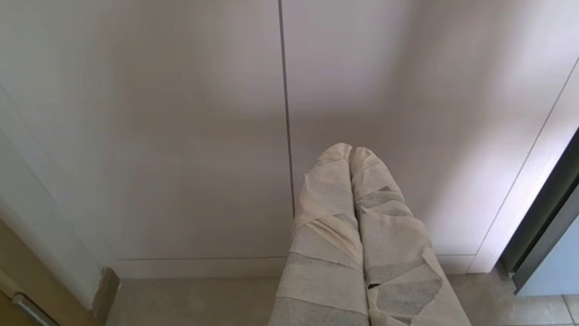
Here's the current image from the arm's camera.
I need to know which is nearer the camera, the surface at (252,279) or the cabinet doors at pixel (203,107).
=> The cabinet doors at pixel (203,107).
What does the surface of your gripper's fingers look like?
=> Wrapped in overlapping strips of pale tape
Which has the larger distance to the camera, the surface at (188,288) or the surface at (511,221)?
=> The surface at (188,288).
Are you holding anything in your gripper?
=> No, the gripper's fingers are closed together with nothing visible between them.
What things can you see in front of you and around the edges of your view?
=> White door panels, a tiled floor, gripper fingers, and part of a brownish panel with a metal handle
